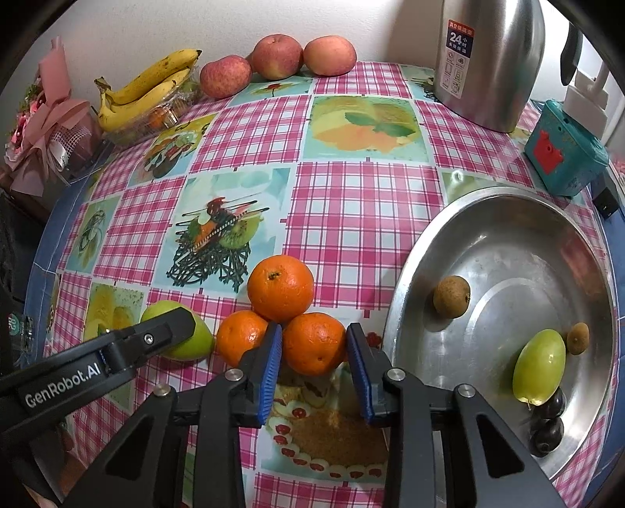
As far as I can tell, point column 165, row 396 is 6 cm from the camera.
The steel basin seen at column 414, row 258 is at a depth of 12 cm.
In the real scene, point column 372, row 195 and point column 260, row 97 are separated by 23 cm, point to point.
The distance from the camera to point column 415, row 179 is 18 cm.
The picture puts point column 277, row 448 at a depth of 13 cm.
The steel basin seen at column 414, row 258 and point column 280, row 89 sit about 29 cm from each other.
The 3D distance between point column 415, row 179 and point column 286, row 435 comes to 22 cm.
